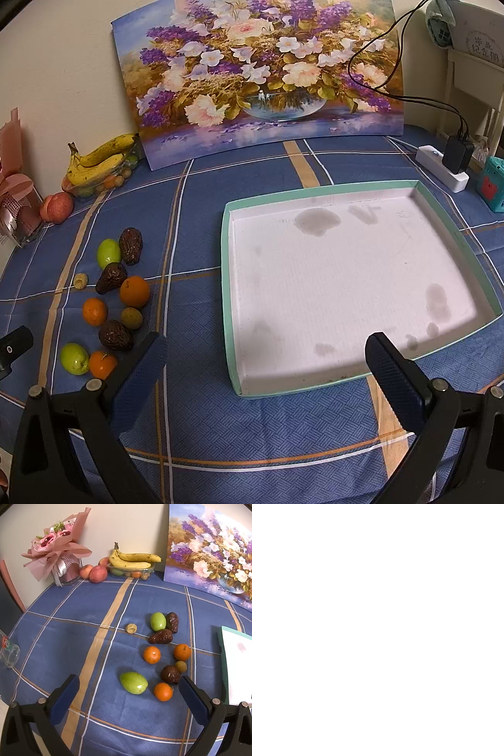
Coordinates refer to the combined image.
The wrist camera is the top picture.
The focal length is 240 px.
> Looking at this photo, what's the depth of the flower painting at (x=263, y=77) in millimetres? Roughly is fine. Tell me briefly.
376 millimetres from the camera.
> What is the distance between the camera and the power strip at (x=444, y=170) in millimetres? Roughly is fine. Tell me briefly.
Depth: 312 millimetres.
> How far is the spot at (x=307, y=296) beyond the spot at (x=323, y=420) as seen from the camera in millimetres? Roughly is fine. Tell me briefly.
79 millimetres.
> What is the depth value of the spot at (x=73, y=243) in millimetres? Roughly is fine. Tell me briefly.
Approximately 383 millimetres.
